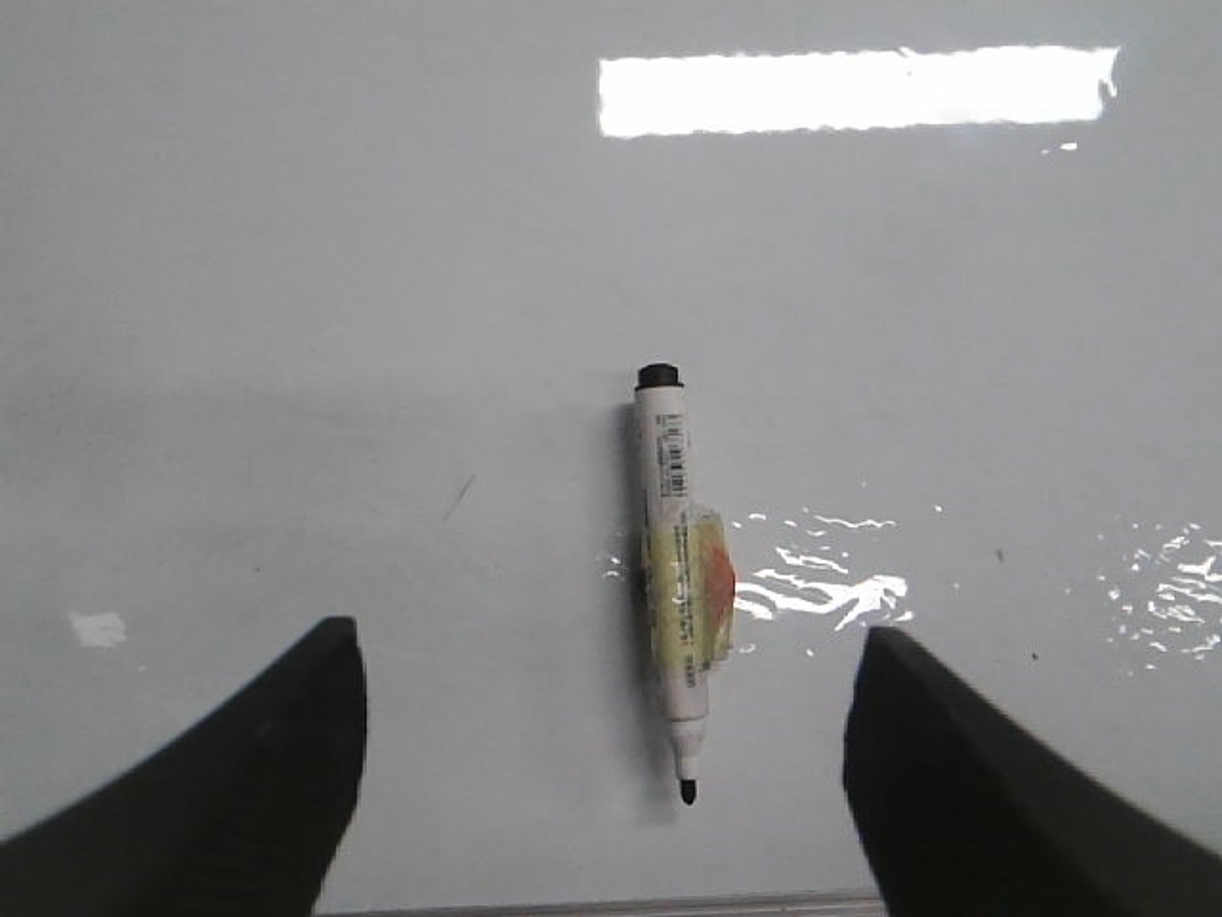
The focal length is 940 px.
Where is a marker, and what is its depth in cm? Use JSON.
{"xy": [663, 444], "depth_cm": 28.4}
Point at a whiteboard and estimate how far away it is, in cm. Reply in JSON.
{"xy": [340, 281], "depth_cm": 31.0}
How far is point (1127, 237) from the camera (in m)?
0.33
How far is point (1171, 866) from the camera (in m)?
0.07
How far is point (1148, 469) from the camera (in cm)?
32.2
